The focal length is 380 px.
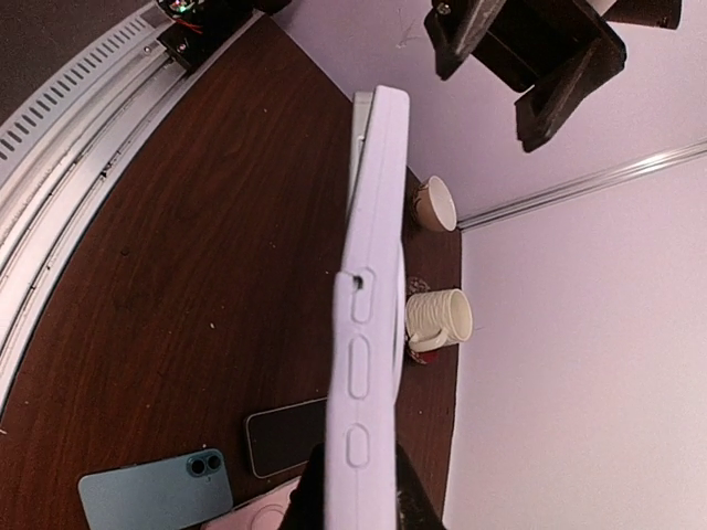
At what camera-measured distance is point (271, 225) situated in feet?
1.490

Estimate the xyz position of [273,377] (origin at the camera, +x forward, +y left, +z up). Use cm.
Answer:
(40.0, 9.5, -12.9)

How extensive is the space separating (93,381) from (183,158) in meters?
0.247

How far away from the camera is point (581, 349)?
0.638 m

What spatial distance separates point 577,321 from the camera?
0.673 m

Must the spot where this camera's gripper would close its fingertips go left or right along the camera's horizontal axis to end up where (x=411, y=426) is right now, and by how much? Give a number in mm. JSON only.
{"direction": "right", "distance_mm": 87}

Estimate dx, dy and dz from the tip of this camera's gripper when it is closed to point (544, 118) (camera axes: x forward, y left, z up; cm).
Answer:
(3.9, -7.3, 11.2)

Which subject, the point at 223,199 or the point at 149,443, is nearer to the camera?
the point at 149,443

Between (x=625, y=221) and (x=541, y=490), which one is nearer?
(x=541, y=490)

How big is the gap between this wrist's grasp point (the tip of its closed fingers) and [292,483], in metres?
0.341

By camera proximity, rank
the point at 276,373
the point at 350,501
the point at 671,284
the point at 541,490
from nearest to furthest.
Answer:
the point at 350,501
the point at 276,373
the point at 541,490
the point at 671,284

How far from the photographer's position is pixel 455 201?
95.6cm

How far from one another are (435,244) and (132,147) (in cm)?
64.0

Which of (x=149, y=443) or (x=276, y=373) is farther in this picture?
(x=276, y=373)

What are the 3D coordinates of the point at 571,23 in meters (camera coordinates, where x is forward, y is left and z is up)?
(0.138, -0.105, 0.117)

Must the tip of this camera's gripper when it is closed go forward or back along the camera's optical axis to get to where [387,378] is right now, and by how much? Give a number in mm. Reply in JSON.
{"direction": "back", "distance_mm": 29}

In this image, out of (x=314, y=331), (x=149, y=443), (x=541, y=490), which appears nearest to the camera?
(x=149, y=443)

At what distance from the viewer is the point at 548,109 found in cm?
13.2

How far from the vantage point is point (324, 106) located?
0.610 metres

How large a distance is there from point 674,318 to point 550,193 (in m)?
0.441

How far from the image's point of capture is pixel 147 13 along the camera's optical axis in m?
0.350

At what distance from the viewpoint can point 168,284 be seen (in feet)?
1.076

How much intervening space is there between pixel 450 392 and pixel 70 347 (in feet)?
2.174

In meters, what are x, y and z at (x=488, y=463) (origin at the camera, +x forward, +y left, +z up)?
(0.629, -0.253, -0.391)

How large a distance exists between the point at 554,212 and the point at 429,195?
38.3 cm

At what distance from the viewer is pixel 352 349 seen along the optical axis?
0.217 feet

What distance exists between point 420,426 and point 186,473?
427 mm
